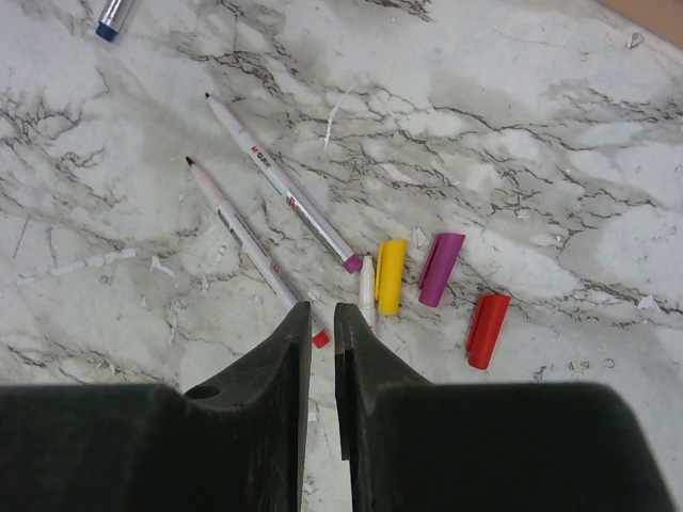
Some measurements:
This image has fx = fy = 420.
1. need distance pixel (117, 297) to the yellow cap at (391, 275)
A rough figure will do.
approx 0.17 m
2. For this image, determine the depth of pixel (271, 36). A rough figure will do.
It's roughly 0.23 m from the lens.
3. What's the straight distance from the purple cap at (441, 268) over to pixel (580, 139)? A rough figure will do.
About 0.10 m, straight-line.
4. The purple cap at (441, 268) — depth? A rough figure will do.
Roughly 0.22 m.
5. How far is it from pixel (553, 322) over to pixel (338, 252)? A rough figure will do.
It comes to 0.12 m.
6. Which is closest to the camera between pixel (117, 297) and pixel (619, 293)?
Pixel (619, 293) is closest.
